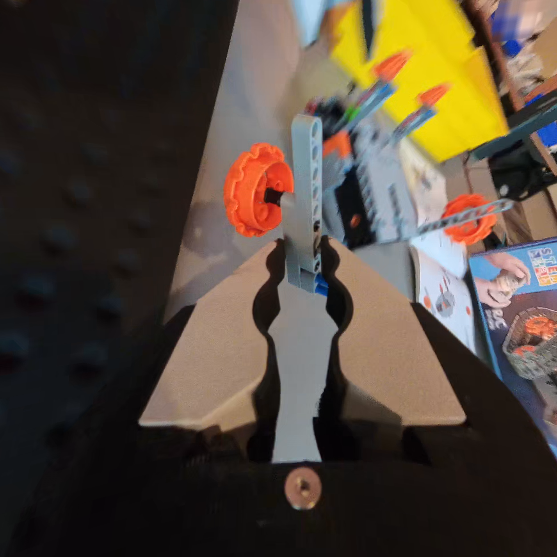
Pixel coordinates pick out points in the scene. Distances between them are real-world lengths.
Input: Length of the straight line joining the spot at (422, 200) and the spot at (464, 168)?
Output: Looks like 12.1in.
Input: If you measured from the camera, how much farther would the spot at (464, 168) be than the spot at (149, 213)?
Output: 17.4in.
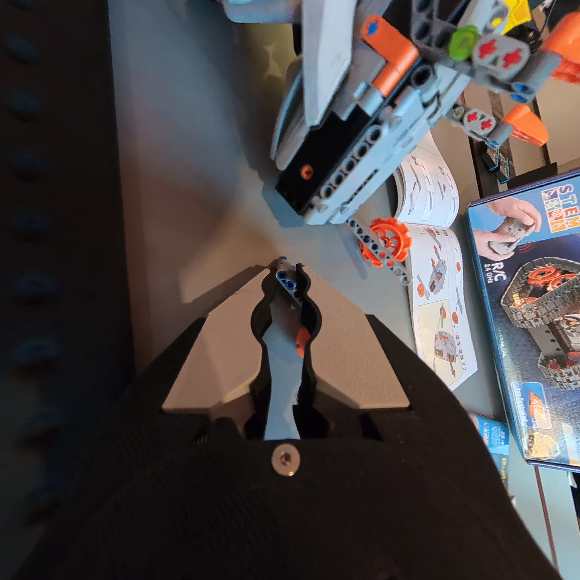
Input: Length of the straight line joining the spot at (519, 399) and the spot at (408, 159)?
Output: Looks like 12.0in.
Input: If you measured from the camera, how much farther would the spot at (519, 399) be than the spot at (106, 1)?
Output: 6.8in.
